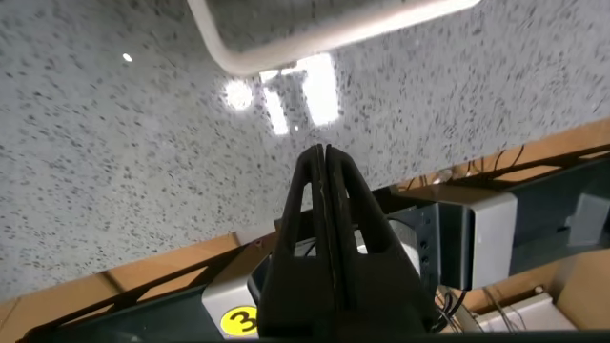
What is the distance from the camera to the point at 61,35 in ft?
0.522

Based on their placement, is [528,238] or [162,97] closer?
[162,97]

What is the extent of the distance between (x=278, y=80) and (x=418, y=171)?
0.470ft

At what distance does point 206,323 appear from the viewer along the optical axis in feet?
1.124

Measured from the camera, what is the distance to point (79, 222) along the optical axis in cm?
22.1

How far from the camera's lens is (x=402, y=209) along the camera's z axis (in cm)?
35.4

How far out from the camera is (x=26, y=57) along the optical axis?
6.35 inches

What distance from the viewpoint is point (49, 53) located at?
0.532ft

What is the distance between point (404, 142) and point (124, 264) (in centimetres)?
24.6

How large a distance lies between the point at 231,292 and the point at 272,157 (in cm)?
17.3

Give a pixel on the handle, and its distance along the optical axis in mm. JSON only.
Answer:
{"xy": [382, 27], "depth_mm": 157}

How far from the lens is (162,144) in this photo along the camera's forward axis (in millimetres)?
202

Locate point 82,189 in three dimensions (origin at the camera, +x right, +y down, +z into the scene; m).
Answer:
(-0.147, 0.013, 0.207)

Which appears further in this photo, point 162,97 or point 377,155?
point 377,155

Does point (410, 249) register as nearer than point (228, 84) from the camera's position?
No

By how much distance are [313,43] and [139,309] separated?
1.050 ft

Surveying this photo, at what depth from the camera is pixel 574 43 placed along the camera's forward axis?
8.68 inches

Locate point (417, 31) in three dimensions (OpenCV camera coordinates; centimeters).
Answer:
(7.5, -8.8, 19.4)
